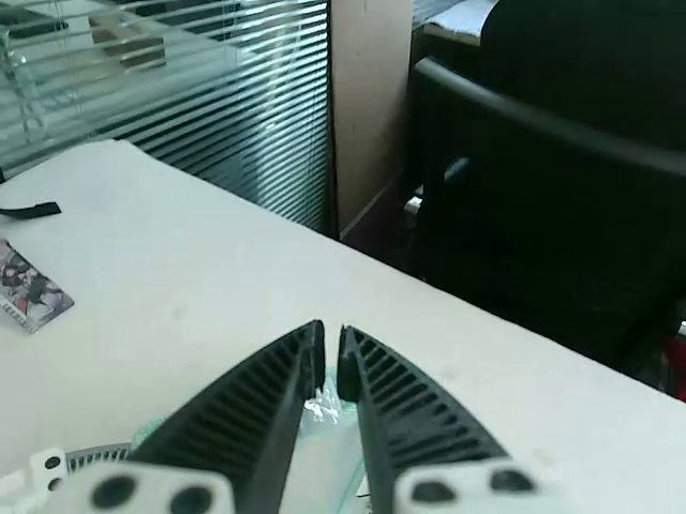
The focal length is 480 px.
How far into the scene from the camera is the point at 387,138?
5.585 ft

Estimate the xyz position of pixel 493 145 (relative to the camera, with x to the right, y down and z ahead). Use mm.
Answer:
(173, -141, 606)

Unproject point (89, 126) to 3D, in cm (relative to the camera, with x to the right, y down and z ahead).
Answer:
(-43.5, -21.4, 79.6)

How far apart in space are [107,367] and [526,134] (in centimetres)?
50.6

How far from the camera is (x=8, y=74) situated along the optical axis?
65.9cm

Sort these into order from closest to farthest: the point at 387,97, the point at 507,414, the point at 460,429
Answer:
1. the point at 460,429
2. the point at 507,414
3. the point at 387,97

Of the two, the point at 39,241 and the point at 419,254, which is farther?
the point at 419,254

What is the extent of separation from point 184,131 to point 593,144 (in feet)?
2.50

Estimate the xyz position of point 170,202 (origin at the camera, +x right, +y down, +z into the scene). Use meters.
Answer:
(-0.254, -0.076, 0.669)

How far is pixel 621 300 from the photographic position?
75.4 cm

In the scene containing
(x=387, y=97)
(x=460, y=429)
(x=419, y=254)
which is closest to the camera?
(x=460, y=429)

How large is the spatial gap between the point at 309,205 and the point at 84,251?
96.0 centimetres

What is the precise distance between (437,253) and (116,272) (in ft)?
1.62

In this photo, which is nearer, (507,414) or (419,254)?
(507,414)

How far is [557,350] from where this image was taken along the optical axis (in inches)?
21.29

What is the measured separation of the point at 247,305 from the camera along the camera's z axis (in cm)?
54.2

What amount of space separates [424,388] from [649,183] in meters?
0.54

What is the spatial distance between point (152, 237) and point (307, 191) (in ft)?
2.91

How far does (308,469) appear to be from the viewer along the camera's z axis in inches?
16.14

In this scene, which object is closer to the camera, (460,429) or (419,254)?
(460,429)

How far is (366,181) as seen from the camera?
166.7cm

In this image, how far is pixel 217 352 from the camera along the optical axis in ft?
1.60

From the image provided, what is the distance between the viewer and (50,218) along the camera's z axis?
614 mm
